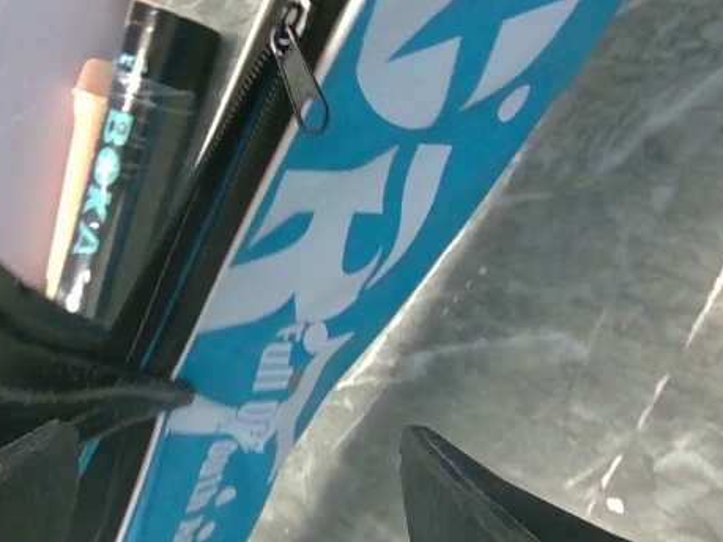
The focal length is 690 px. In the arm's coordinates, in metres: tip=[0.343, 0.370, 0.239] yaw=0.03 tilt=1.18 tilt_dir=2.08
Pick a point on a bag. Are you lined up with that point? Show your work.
Bag: pixel (364, 147)
Spot straight below the gripper: (630, 424)
Gap right in the picture ≈ -0.013 m
Gap up in the picture ≈ 0.084 m
Picture right, in the arm's axes = (cos(yaw), sin(yaw)) = (cos(0.03), sin(0.03)) = (1.000, 0.030)
Picture up, in the arm's axes = (-sin(yaw), cos(yaw)) = (-0.030, 1.000)
Move = gap right × picture right + gap up × picture up = -0.013 × (1.000, 0.030) + 0.084 × (-0.030, 1.000) = (-0.016, 0.084) m
Goal = tip + move = (0.343, 0.370) + (-0.016, 0.084) = (0.327, 0.454) m
Distance to move = √((-0.016)² + 0.084²) = 0.086 m
Lined up (within 0.02 m)? 0.086 ≥ 0.02, so no
